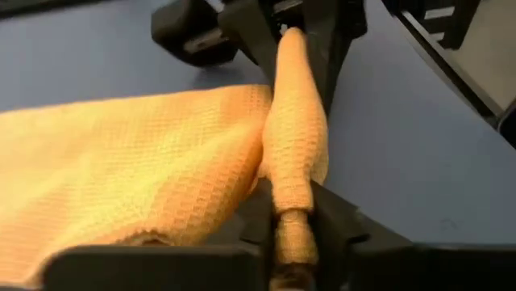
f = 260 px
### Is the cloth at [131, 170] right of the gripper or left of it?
Left

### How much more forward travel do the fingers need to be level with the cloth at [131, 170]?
1.9 in

